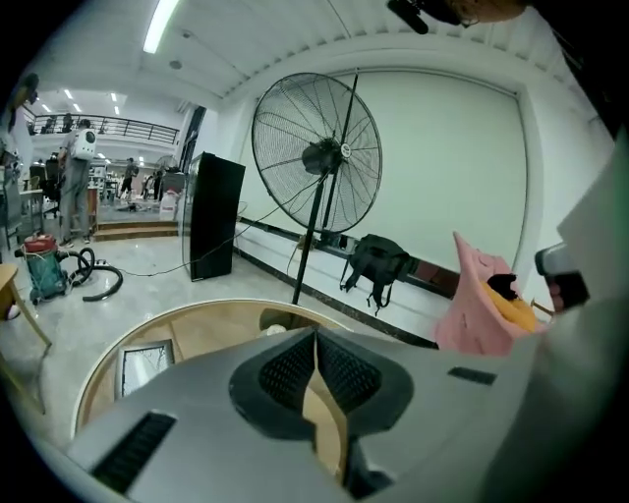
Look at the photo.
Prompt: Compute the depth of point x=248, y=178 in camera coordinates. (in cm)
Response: 206.1 centimetres

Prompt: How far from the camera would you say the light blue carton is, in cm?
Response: The camera can't see the light blue carton from here.

